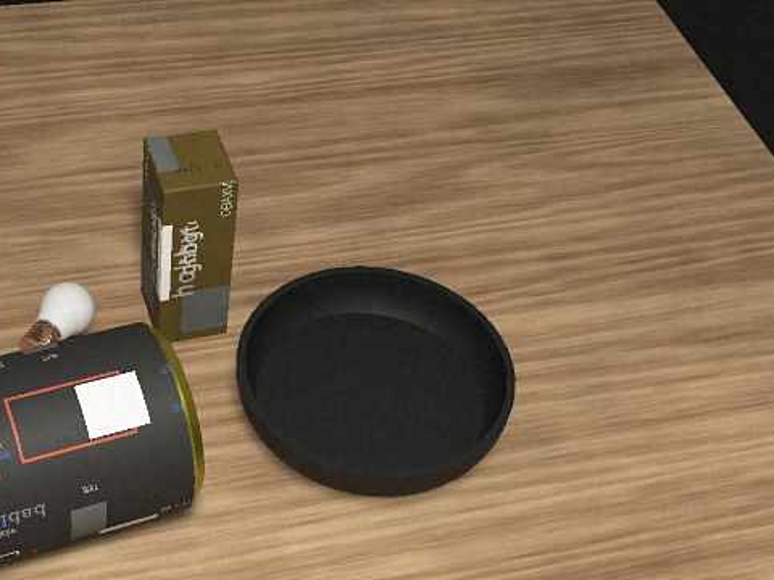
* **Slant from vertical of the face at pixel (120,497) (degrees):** 11
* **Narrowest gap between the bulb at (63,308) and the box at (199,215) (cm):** 2
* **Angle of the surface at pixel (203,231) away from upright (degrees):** 0
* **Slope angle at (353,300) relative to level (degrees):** 64
